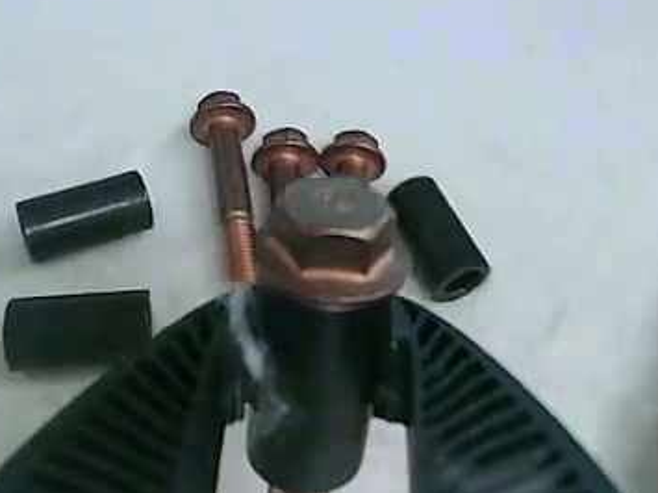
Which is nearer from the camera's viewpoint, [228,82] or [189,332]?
[189,332]

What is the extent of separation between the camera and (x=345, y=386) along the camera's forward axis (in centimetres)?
12.2

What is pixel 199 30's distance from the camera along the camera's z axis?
0.966 feet

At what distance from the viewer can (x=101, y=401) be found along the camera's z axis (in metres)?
0.11

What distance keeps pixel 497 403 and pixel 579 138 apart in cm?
20.0

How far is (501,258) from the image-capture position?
252 mm

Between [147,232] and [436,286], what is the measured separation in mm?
85

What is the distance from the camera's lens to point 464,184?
0.27 metres

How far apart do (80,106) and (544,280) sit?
0.509 feet

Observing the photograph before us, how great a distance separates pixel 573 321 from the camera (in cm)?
24.2

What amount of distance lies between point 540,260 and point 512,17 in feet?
0.38

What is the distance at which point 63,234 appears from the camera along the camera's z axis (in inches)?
8.96

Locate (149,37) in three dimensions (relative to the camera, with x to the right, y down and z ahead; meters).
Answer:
(-0.063, -0.073, 0.290)

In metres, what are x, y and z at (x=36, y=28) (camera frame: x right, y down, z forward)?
(-0.101, -0.075, 0.285)

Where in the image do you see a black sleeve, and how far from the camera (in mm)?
(316, 382), 121 mm

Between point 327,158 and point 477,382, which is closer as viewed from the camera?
point 477,382

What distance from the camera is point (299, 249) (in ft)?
0.37

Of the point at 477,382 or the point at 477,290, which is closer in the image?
the point at 477,382
